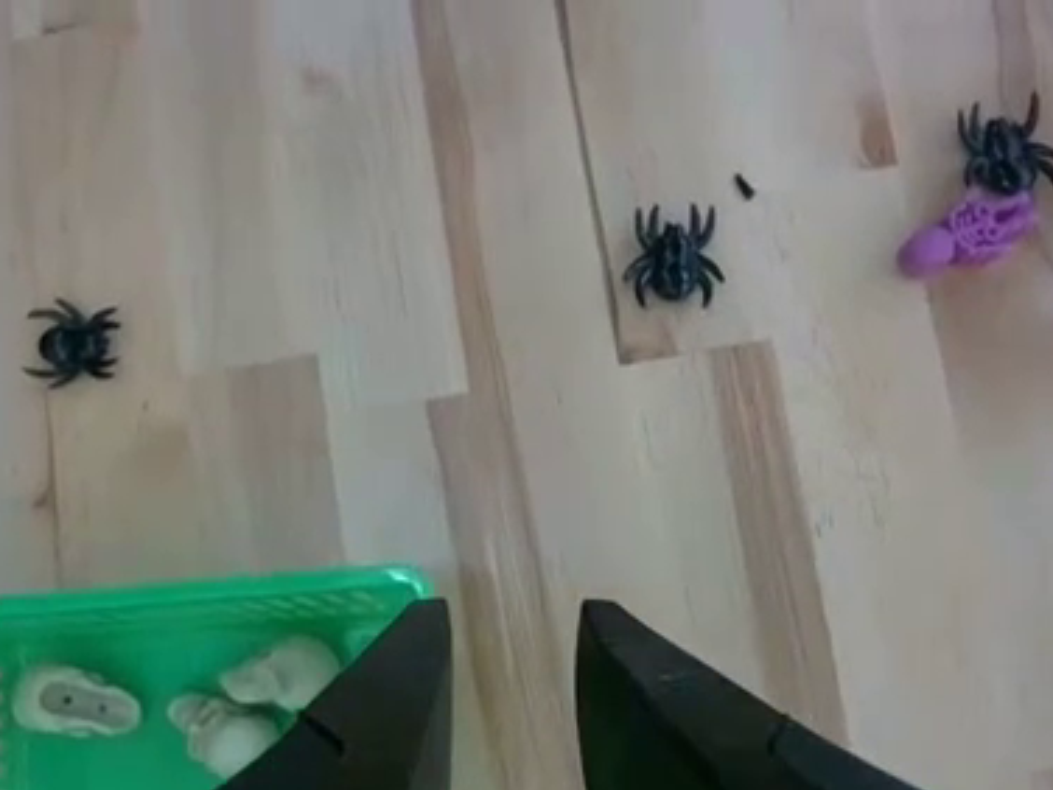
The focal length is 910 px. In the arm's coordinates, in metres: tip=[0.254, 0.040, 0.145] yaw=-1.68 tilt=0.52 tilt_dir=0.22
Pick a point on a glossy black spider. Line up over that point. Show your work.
Glossy black spider: at (74, 345)
Spot straight below the gripper: (575, 630)
Gap right in the picture ≈ -0.150 m
Gap up in the picture ≈ 0.087 m
Picture right, in the arm's axes = (cos(yaw), sin(yaw)) = (cos(-1.68), sin(-1.68)) = (-0.109, -0.994)
Picture up, in the arm's axes = (-sin(yaw), cos(yaw)) = (0.994, -0.109)
Move = gap right × picture right + gap up × picture up = -0.150 × (-0.109, -0.994) + 0.087 × (0.994, -0.109) = (0.103, 0.140) m
Target = tip + move = (0.254, 0.040) + (0.103, 0.140) = (0.357, 0.180) m
Length of the move = √(0.103² + 0.140²) = 0.174 m
Lined up already (within 0.02 m)? 0.174 ≥ 0.02, so no
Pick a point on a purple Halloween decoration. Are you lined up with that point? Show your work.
Purple Halloween decoration: at (989, 222)
Spot straight below the gripper: (575, 630)
Gap right in the picture ≈ 0.114 m
Gap up in the picture ≈ 0.108 m
Picture right, in the arm's axes = (cos(yaw), sin(yaw)) = (cos(-1.68), sin(-1.68)) = (-0.109, -0.994)
Picture up, in the arm's axes = (-sin(yaw), cos(yaw)) = (0.994, -0.109)
Move = gap right × picture right + gap up × picture up = 0.114 × (-0.109, -0.994) + 0.108 × (0.994, -0.109) = (0.095, -0.125) m
Target = tip + move = (0.254, 0.040) + (0.095, -0.125) = (0.349, -0.085) m
Length of the move = √(0.095² + (-0.125)²) = 0.157 m
Lined up (within 0.02 m)? 0.157 ≥ 0.02, so no
